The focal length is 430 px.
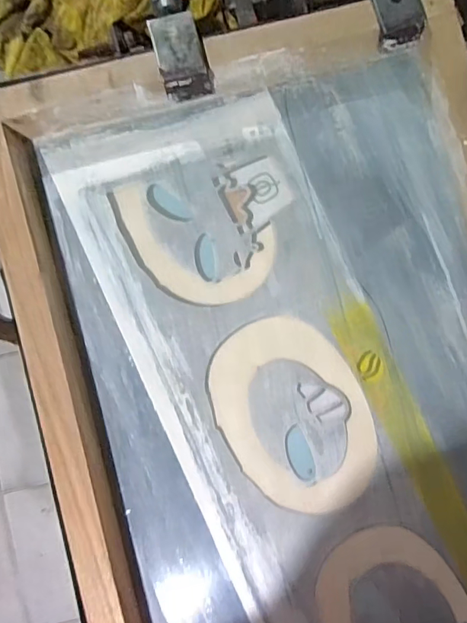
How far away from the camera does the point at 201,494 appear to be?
1.601 ft

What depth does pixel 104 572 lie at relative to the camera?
0.45 m

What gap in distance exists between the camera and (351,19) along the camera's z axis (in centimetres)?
55.7

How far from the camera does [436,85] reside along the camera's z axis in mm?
543

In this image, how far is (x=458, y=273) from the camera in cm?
50.4

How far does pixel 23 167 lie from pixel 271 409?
40.6 centimetres

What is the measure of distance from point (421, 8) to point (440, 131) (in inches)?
5.13

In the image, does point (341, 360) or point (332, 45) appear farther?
point (332, 45)

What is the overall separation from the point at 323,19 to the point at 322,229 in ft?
0.76

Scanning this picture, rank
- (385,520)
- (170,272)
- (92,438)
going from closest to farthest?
1. (385,520)
2. (92,438)
3. (170,272)

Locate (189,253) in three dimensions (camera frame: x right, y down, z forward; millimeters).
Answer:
(-46, -61, 561)

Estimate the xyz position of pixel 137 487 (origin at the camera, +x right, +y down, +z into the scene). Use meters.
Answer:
(-0.109, 0.213, 0.504)

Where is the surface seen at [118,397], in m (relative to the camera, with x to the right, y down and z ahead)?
(-0.131, 0.110, 0.531)

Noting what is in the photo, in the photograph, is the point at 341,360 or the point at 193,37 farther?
the point at 193,37

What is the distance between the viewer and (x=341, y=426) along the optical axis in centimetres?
48.3

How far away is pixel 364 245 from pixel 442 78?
0.690 feet

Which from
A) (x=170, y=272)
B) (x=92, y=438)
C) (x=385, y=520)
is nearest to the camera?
(x=385, y=520)

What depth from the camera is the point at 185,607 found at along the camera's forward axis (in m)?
0.47

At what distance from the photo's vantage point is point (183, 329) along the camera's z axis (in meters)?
0.54

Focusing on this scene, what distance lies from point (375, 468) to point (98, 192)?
0.47 meters

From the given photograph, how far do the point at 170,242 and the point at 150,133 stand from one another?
5.38 inches

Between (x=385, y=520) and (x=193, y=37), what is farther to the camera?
(x=193, y=37)

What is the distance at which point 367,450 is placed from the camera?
47.0 centimetres
